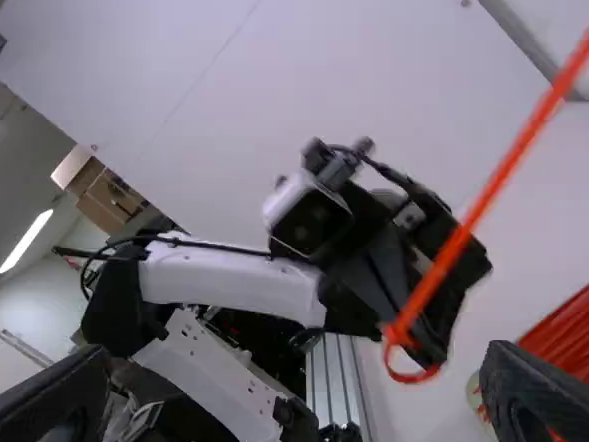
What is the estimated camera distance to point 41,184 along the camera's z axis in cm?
375.9

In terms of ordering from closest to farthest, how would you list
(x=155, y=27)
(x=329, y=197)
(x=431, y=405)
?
(x=329, y=197)
(x=431, y=405)
(x=155, y=27)

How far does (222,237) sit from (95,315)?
21.77 inches

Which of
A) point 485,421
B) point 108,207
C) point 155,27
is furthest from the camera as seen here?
point 108,207

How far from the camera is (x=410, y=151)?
2.792 ft

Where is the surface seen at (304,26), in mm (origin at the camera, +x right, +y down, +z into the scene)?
(20, -389, 780)

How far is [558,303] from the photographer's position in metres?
0.51

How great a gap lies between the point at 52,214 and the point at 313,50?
13.599ft

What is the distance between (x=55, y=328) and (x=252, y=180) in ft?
13.27

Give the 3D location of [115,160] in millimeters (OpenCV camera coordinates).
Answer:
(-399, -135, 873)

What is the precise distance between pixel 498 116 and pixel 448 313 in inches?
29.42

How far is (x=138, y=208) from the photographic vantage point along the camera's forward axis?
9.410 ft

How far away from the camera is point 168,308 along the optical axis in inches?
16.76

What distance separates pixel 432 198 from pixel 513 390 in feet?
0.58

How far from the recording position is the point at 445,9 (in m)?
0.77

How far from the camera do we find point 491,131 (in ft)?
2.74

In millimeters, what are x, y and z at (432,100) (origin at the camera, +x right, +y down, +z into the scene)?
(290, -253, 819)

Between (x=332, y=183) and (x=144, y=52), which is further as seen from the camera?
(x=144, y=52)

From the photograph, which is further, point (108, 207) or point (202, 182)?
point (108, 207)

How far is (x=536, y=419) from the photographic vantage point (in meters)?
0.08

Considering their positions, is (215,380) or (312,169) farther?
(215,380)

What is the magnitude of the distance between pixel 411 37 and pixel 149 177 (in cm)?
63.2

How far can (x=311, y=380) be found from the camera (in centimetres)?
80.1
